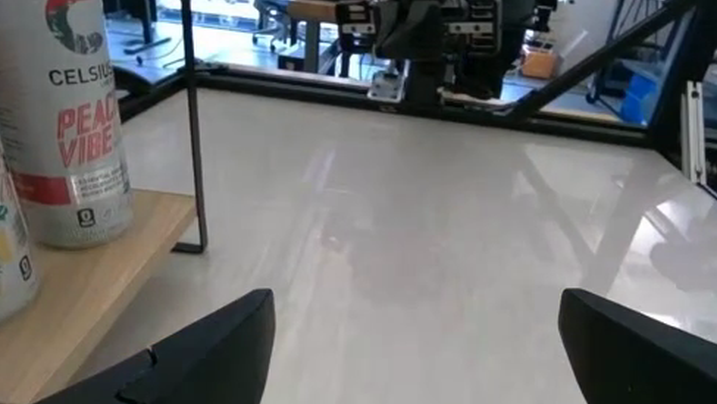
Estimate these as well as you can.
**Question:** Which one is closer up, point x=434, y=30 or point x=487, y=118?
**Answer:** Point x=434, y=30

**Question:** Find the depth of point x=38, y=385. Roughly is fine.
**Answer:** 19 cm

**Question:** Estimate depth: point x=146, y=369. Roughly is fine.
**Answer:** 7 cm

